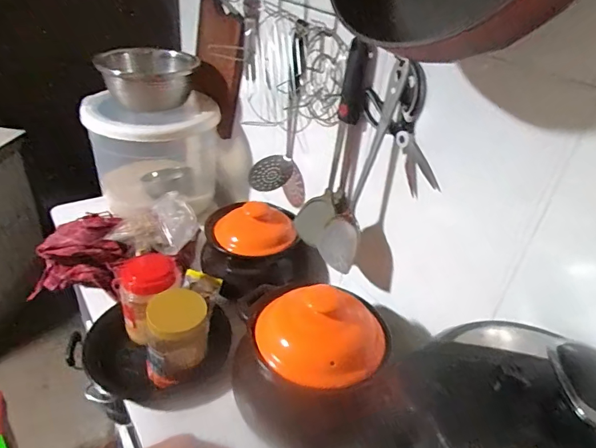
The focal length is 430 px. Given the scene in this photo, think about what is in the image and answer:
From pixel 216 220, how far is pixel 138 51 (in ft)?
1.77

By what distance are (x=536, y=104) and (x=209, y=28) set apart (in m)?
0.85

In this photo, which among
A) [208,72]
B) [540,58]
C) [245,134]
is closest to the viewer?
[540,58]

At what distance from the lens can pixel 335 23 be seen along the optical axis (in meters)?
0.73

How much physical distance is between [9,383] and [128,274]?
116.6 centimetres

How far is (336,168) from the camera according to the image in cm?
79.4

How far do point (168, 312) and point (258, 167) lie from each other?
0.41m

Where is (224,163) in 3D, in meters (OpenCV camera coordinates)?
(-0.210, -0.173, 1.230)

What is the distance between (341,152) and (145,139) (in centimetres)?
45.6

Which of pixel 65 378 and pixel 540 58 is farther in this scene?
pixel 65 378

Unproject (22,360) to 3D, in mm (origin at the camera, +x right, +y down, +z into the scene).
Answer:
(-1039, 516, 1631)

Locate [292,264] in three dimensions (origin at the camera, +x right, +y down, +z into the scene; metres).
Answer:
(-0.012, 0.080, 0.843)

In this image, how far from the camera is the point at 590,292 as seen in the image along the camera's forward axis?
0.62 meters

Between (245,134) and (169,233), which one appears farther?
(245,134)

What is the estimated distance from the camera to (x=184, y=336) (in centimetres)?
66.7

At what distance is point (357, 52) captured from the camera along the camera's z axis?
0.69 metres

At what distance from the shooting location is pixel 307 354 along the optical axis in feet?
2.02

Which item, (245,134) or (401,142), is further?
(245,134)

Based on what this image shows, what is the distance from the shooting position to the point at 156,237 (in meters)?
0.96

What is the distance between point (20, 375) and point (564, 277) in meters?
1.76

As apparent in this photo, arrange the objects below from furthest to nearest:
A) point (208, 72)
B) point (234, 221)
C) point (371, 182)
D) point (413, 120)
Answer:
1. point (208, 72)
2. point (234, 221)
3. point (371, 182)
4. point (413, 120)

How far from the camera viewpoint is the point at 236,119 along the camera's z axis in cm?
112.4

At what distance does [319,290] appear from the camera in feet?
2.08
